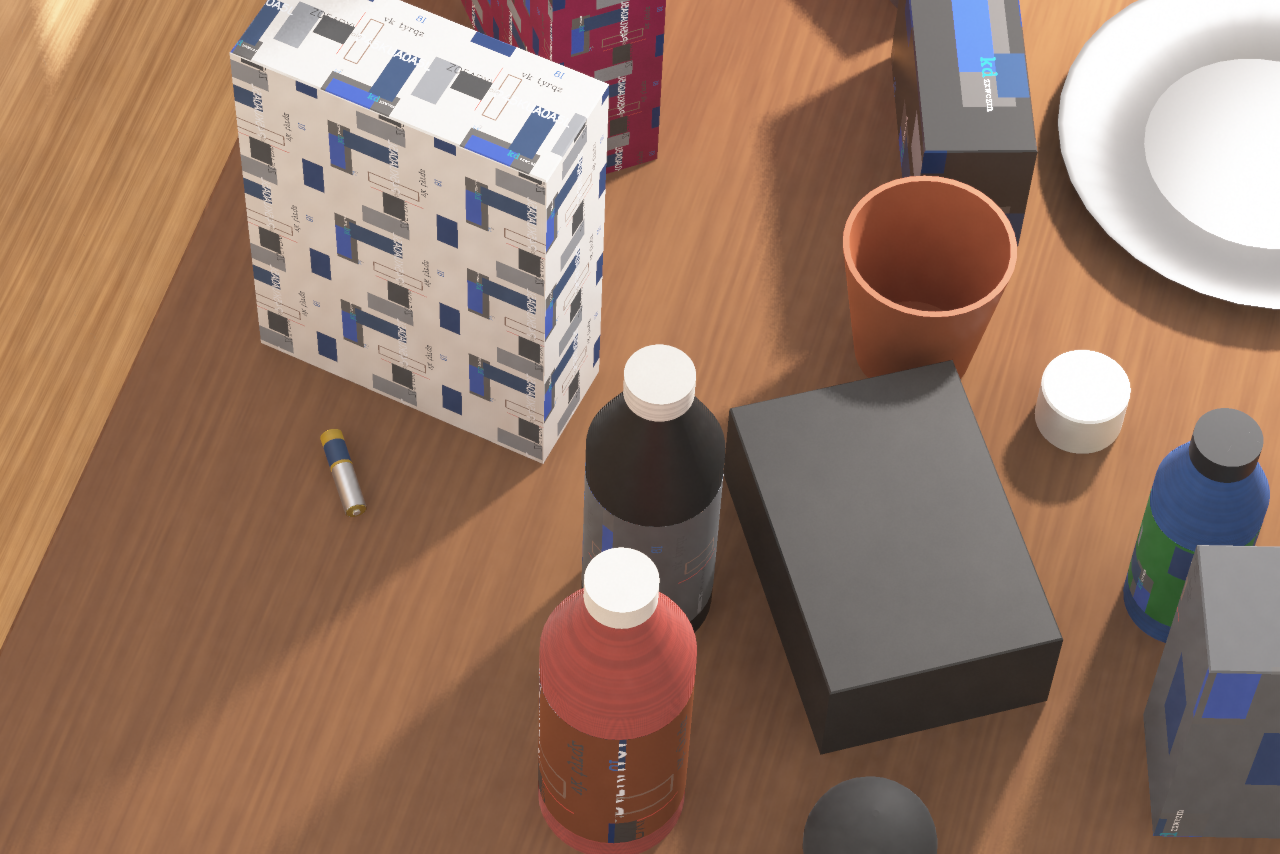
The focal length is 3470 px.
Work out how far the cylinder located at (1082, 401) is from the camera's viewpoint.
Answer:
1.62 m
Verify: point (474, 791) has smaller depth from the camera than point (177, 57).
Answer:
yes
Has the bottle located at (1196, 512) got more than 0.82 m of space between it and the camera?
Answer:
yes
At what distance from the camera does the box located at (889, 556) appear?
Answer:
1.54 m
